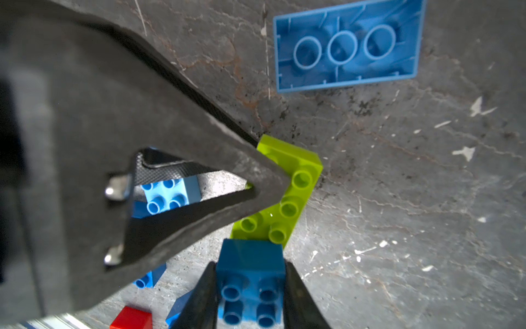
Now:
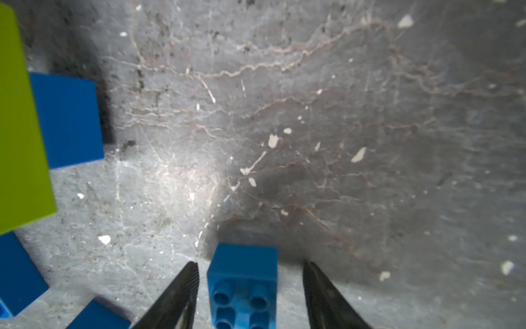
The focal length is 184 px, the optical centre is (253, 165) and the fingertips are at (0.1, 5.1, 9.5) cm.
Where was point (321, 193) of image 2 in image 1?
[396, 280]
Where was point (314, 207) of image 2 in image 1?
[388, 285]
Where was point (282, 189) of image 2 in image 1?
[374, 269]
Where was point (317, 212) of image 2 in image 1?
[388, 287]
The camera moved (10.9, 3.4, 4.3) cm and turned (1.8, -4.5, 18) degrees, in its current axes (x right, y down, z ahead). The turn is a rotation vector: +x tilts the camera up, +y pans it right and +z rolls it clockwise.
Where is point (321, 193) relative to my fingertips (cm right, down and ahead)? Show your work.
Same point in image 1: (396, 280)
Lens distortion: small
Corrected for the turn = (396, 280) rotated by (-1.8, 4.5, -18) degrees = (457, 240)
Disparity in x = 457 − 321 = 136 px
Pixels from centre = 457 − 253 = 204 px
Depth = (focal length × move right − pixels from centre × move ahead) ÷ disparity = (184 × 10.9 − 204 × 4.3) ÷ 136 = (2005.6 − 877.2) ÷ 136 = 1128.4 ÷ 136 = 8.3 cm
Right of the camera = (x − centre x) × depth ÷ focal length = (321 − 253) × 8.3 ÷ 184 = 3.1 cm
Down from the camera = (y − centre y) × depth ÷ focal length = (193 − 165) × 8.3 ÷ 184 = 1.3 cm
Offset = (right, down, depth) − fingertips = (3.1, 1.3, 8.3) − (0.1, 5.1, 9.5) = (3.0, -3.8, -1.2) cm
Is that point where the fingertips would close? no
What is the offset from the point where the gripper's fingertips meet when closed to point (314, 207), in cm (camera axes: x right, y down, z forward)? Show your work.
Same point in image 1: (388, 285)
Lens distortion: small
Corrected for the turn = (388, 285) rotated by (-1.8, 4.5, -18) degrees = (450, 248)
Disparity in x = 450 − 314 = 136 px
Pixels from centre = 450 − 253 = 197 px
Depth = (focal length × move right − pixels from centre × move ahead) ÷ disparity = (184 × 10.9 − 197 × 4.3) ÷ 136 = (2005.6 − 847.1) ÷ 136 = 1158.5 ÷ 136 = 8.5 cm
Right of the camera = (x − centre x) × depth ÷ focal length = (314 − 253) × 8.5 ÷ 184 = 2.8 cm
Down from the camera = (y − centre y) × depth ÷ focal length = (207 − 165) × 8.5 ÷ 184 = 1.9 cm
Offset = (right, down, depth) − fingertips = (2.8, 1.9, 8.5) − (0.1, 5.1, 9.5) = (2.7, -3.2, -1.0) cm
Is that point where the fingertips would close? no
